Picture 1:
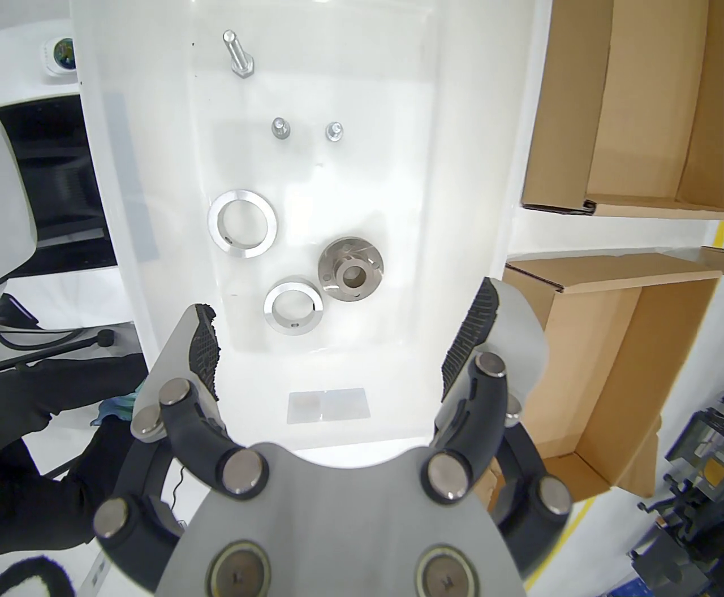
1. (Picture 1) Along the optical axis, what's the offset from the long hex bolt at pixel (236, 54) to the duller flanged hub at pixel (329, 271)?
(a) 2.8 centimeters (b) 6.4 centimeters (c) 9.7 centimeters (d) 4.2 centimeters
b
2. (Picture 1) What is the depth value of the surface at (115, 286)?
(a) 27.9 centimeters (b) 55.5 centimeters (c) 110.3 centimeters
b
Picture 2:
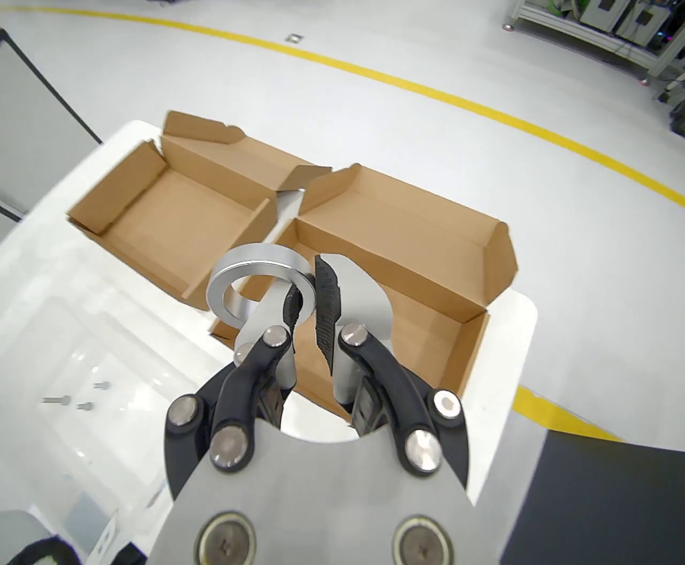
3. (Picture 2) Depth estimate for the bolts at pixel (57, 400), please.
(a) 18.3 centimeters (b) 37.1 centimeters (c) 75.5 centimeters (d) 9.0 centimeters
b
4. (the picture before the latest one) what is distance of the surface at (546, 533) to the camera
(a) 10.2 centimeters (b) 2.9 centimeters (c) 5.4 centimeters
c
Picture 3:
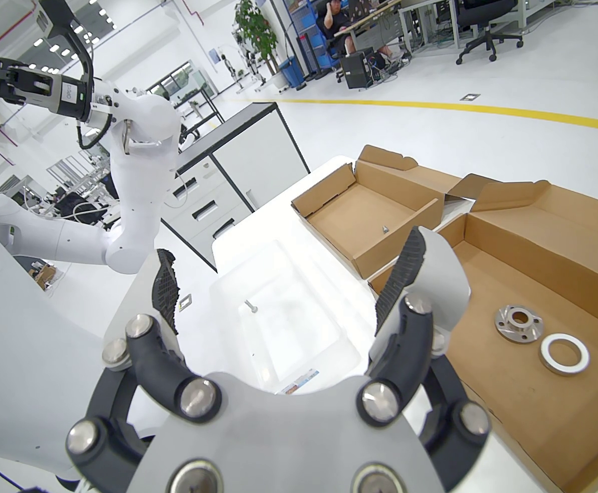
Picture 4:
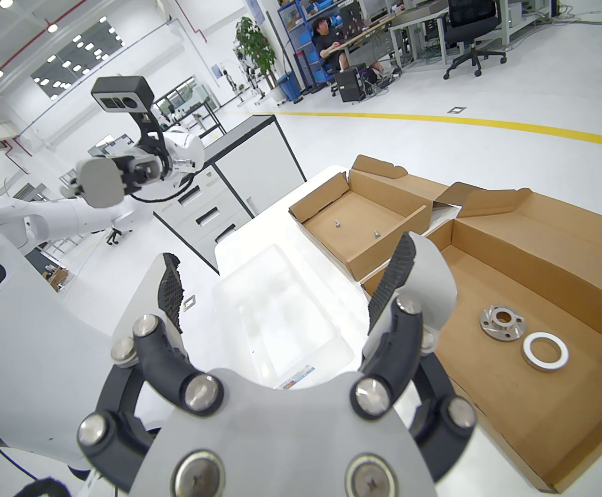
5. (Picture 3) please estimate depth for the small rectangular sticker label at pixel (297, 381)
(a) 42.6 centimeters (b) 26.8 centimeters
a
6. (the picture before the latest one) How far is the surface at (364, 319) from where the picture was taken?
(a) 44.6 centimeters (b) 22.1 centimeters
a
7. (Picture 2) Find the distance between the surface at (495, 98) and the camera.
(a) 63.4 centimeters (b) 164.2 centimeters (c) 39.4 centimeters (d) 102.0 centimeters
b
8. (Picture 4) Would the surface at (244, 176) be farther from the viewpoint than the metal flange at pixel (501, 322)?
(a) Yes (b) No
a
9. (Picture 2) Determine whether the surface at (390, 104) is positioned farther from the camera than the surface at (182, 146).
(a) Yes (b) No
a
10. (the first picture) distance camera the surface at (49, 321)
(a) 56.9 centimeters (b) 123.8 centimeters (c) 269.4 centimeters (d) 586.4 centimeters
a
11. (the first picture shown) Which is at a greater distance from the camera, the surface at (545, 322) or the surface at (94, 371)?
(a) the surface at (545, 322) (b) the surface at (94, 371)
b
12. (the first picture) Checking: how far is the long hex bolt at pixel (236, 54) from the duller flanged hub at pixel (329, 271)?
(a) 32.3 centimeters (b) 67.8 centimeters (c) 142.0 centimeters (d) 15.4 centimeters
d
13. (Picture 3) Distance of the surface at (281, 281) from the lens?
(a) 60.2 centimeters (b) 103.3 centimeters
a
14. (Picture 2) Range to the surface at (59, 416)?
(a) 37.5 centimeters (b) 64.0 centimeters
a
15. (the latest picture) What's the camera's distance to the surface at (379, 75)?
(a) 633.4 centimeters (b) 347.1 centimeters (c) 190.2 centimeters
b
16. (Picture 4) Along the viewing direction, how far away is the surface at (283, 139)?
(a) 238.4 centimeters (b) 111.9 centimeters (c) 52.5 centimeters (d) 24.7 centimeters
b
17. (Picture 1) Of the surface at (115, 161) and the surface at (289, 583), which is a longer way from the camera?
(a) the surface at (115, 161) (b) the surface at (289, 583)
a
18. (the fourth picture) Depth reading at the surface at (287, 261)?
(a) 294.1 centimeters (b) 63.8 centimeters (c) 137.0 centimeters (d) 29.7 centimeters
b
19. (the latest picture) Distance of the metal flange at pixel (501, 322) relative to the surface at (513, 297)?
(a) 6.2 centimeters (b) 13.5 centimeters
a
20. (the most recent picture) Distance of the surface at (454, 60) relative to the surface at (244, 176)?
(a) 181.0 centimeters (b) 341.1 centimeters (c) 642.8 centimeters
b
